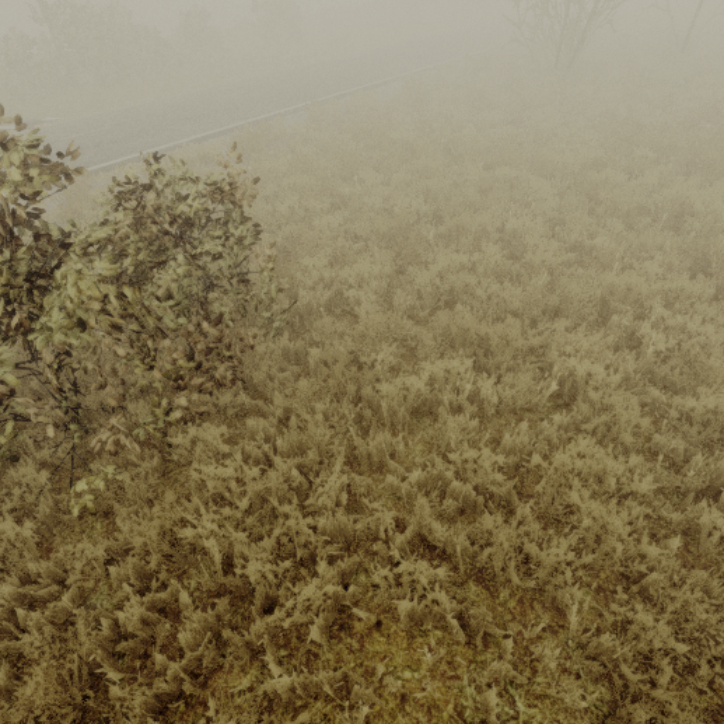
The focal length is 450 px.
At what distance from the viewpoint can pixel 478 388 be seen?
481 cm

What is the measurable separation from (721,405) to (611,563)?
1.74m

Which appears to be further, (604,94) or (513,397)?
(604,94)

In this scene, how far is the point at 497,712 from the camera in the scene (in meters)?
2.76

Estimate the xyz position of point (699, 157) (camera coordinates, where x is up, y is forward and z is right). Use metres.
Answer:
(3.88, 9.15, 6.47)

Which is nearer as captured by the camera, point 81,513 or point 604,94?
point 81,513

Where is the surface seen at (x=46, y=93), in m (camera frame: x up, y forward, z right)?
(12.30, 21.24, -14.57)

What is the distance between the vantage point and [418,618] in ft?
10.4

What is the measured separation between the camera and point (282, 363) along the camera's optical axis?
537 centimetres

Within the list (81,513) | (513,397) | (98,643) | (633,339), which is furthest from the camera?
(633,339)

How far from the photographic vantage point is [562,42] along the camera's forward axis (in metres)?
16.7

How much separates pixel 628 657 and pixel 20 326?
5.10 m

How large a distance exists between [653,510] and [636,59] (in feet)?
65.5

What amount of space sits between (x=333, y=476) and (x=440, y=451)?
1.25 metres

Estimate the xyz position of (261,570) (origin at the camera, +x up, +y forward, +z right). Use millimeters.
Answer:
(-1658, 3402, -800)

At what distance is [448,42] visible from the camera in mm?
26556

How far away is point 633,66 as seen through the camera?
17787mm

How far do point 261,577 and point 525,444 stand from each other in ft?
8.50

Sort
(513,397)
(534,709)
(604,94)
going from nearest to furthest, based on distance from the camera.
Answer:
(534,709) < (513,397) < (604,94)

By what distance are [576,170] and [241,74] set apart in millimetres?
21406

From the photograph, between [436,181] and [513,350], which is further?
[436,181]

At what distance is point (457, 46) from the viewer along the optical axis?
82.5ft

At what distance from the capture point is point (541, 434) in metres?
4.42
